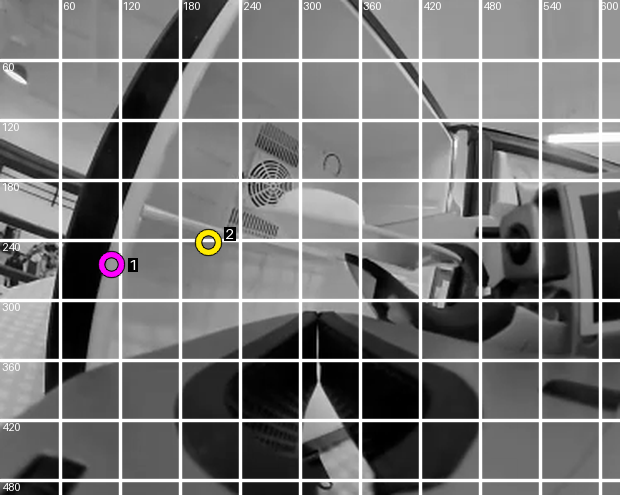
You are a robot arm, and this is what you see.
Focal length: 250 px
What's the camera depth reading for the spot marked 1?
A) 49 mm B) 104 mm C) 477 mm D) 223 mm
B
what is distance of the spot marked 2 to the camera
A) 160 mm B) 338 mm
B
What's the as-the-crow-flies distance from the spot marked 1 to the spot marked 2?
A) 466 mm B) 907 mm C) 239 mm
C
